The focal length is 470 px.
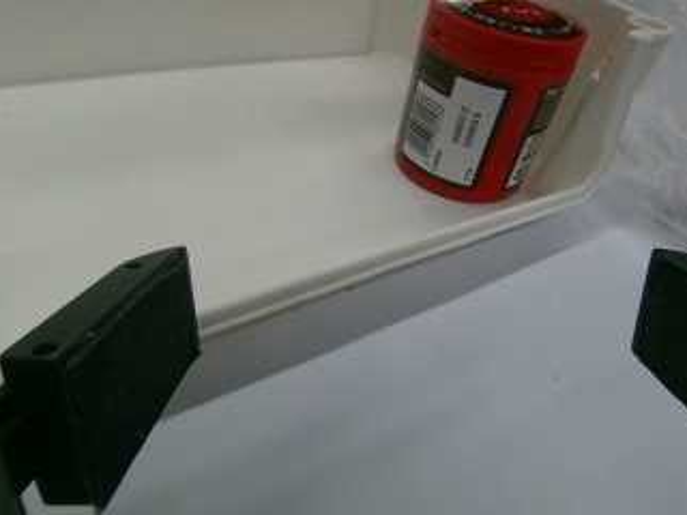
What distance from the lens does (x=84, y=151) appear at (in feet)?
0.675

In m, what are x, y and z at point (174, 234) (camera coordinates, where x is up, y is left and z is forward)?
(0.008, 0.063, 0.177)

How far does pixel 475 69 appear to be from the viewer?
174 mm

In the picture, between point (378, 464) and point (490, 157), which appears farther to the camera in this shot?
point (490, 157)

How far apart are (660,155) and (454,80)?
0.378ft

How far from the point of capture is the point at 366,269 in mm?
142

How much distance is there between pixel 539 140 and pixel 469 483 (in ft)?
0.468

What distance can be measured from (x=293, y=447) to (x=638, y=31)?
0.190m

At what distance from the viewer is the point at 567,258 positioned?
0.635ft

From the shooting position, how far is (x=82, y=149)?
20.7 cm

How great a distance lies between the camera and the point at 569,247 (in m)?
0.199

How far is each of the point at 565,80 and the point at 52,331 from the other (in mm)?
188

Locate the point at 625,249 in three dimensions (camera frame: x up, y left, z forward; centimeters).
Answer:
(0.3, -12.6, 20.1)

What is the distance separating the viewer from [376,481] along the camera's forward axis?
4.90 inches

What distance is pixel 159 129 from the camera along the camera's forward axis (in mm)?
225

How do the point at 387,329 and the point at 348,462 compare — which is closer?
the point at 348,462

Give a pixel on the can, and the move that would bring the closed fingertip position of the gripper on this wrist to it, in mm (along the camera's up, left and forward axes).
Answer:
(486,97), offset (70, -40, 66)

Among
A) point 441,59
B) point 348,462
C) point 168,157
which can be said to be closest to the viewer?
point 348,462
